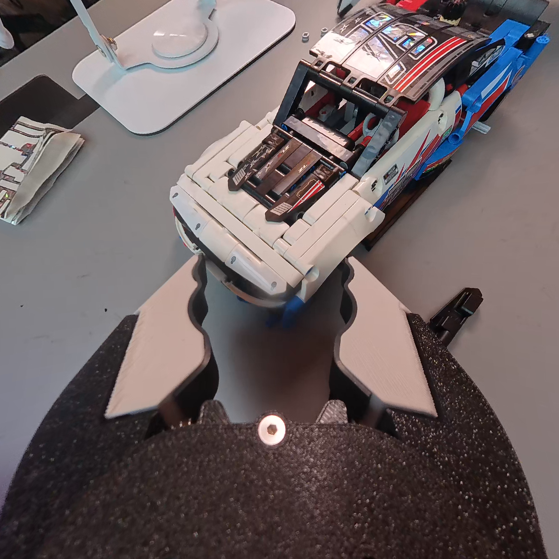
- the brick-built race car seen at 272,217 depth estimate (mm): 127
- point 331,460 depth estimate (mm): 47
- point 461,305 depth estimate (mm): 144
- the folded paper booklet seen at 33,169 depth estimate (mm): 208
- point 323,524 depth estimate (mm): 40
